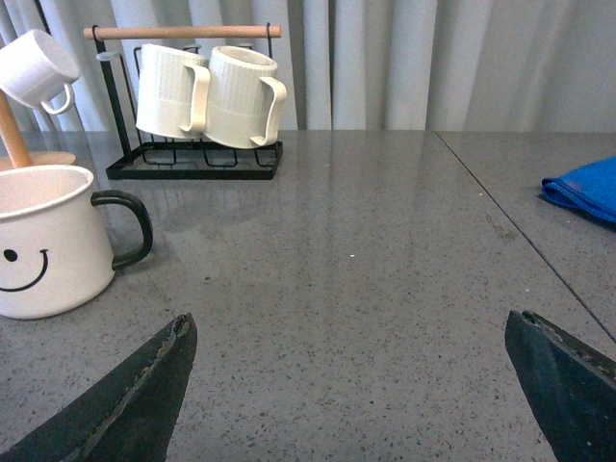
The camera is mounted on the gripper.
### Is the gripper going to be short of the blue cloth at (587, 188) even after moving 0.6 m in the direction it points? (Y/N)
N

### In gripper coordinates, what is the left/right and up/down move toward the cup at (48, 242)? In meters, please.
The alignment correction needed for the cup at (48, 242) in the tool frame is 0.176 m left and 0.057 m down.

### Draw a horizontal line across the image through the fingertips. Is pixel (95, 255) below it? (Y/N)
N.

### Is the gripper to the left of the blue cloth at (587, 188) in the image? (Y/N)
Y

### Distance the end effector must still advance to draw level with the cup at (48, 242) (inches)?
It's 5.3 in.

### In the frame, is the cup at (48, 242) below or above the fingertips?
The cup at (48, 242) appears above the fingertips in the frame.

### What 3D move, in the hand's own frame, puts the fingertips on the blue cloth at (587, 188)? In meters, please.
Go 0.286 m right, 0.087 m down and 0.298 m forward.

